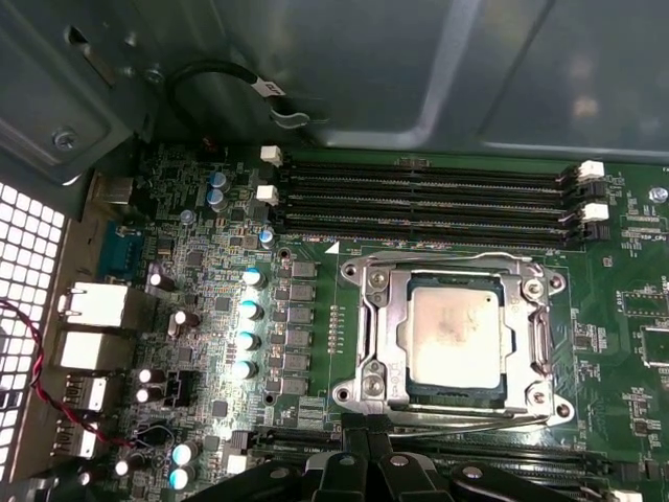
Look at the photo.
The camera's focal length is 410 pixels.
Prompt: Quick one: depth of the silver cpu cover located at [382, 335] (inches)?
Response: From where the picture was taken, the silver cpu cover located at [382, 335] is about 7.1 inches away.

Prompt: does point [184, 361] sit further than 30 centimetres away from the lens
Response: no

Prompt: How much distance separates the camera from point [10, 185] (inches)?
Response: Relative to the camera, point [10, 185] sits at a depth of 5.5 inches.

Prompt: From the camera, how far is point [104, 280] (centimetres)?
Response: The camera sees point [104, 280] at a depth of 18.8 centimetres.

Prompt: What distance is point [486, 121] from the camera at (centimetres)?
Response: In camera coordinates, point [486, 121] has a depth of 18.3 centimetres.

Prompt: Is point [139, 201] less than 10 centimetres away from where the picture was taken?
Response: no

